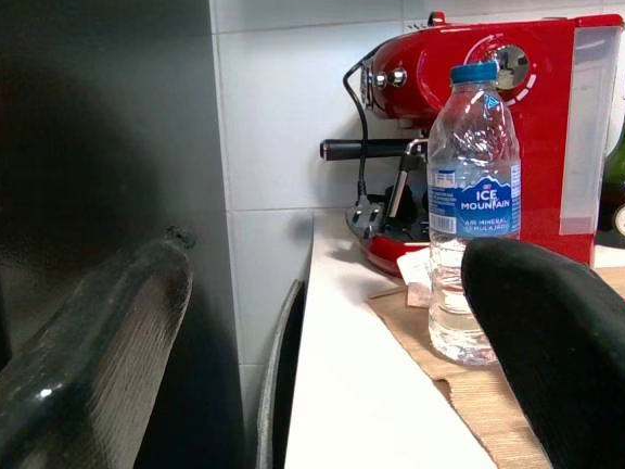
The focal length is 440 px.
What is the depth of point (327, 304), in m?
0.44
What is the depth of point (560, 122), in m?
0.45
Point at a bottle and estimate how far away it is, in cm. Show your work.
Location: (474, 165)
Endpoints: (430, 213), (520, 213)
Span in the image = 520 - 430 = 90 px
True span ~ 5.9 cm
Depth = focal length * true span / span in the image = 440 * 5.9 / 90 = 28.8 cm
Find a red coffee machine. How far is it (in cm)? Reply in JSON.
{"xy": [556, 62], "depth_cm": 43.2}
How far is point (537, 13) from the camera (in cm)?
63.9
